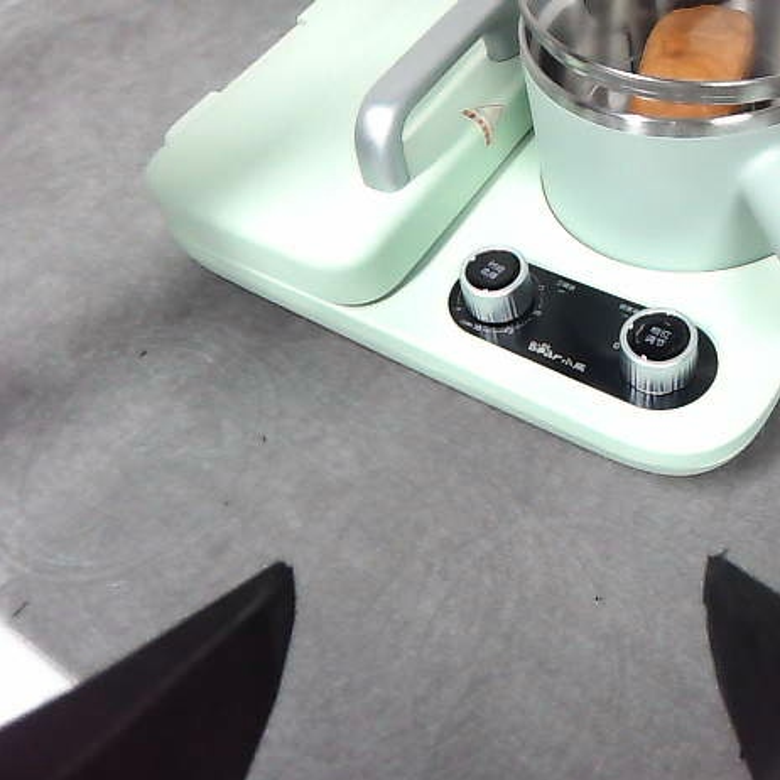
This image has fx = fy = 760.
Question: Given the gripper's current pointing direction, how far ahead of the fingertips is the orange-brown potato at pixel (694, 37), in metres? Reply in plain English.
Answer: Ignoring sideways offset, the orange-brown potato at pixel (694, 37) is ahead of the fingertips along the tool axis by 0.254 metres.

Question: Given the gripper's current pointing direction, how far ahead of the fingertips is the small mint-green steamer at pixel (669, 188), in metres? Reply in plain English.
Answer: Ignoring sideways offset, the small mint-green steamer at pixel (669, 188) is ahead of the fingertips along the tool axis by 0.228 metres.

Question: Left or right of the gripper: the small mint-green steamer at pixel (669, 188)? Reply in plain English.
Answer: For alignment with the small mint-green steamer at pixel (669, 188), the direction of travel is right.

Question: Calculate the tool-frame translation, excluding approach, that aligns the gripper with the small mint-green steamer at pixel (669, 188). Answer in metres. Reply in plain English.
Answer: The alignment correction needed for the small mint-green steamer at pixel (669, 188) in the gripper's frame is 0.072 metres to the right and 0.040 metres up.

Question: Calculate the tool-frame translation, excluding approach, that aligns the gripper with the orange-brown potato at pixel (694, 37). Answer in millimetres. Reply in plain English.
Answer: In the tool frame, pointing the fingers straight at the orange-brown potato at pixel (694, 37) calls for a shift of 83 millimetres to the right and 99 millimetres up.

